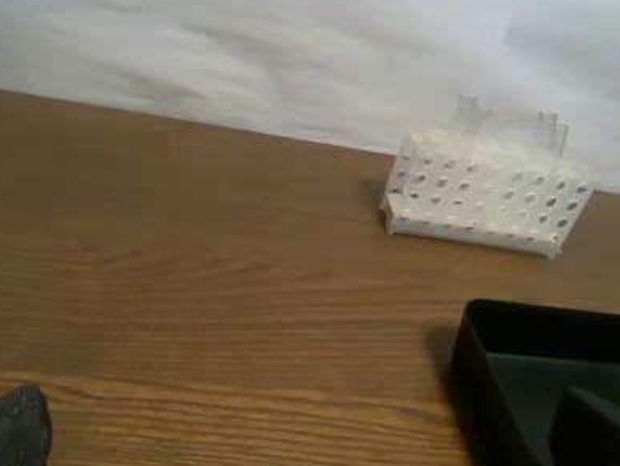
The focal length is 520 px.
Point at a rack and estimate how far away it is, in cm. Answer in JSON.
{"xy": [486, 198], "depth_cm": 48.1}
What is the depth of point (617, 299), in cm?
48.2
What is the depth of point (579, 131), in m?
0.657
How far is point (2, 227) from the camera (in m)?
0.383
